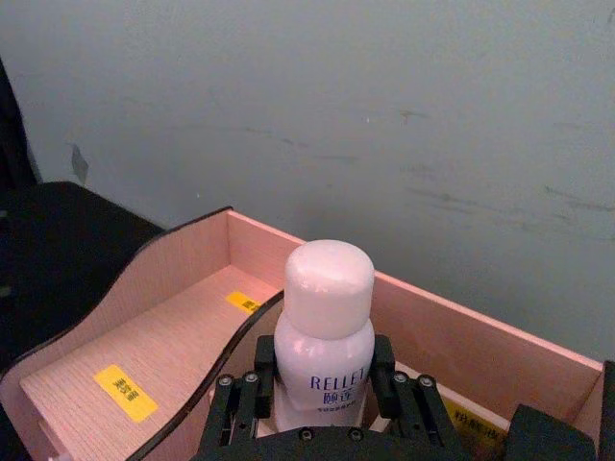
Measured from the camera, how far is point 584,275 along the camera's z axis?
0.847 ft

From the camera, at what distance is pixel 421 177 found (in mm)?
303

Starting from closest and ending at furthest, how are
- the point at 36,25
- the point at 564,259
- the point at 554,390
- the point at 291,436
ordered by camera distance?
the point at 291,436 < the point at 554,390 < the point at 564,259 < the point at 36,25

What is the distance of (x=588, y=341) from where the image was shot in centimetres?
27.2

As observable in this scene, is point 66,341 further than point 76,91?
No

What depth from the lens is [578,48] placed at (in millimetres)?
216

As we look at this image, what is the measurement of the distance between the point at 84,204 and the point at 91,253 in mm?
179

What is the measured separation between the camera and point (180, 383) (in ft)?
0.755

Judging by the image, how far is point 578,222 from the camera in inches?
9.80

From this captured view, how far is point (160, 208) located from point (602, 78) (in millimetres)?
531

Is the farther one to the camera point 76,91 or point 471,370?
point 76,91

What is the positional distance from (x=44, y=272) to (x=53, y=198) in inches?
9.87

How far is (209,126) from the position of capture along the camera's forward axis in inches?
17.14

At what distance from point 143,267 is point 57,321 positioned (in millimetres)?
200

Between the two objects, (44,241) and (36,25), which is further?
(36,25)

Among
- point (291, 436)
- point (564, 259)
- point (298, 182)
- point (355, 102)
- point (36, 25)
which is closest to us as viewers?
point (291, 436)

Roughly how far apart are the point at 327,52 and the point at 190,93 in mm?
193

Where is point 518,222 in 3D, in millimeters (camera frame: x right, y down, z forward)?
(154, -6, 272)

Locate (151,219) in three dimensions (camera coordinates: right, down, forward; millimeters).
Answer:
(-245, -18, 603)

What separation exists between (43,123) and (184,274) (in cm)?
62.3

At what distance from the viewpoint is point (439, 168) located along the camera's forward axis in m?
0.292

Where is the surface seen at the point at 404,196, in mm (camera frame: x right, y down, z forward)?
(84, -29, 319)

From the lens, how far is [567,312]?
274mm
